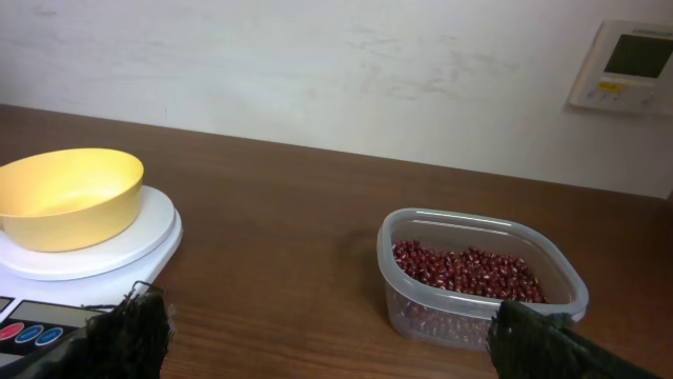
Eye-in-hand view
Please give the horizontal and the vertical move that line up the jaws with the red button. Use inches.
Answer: left by 8.9 in, then down by 4.7 in
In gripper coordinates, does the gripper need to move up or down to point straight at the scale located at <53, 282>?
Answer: down
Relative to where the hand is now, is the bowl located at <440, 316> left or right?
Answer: right
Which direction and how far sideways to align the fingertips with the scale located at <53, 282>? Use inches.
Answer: left by 8.9 in
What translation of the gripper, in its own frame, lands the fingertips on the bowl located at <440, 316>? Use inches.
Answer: right by 3.2 in, then down by 4.9 in, then forward by 4.9 in
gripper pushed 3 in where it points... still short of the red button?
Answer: yes
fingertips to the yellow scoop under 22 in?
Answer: yes
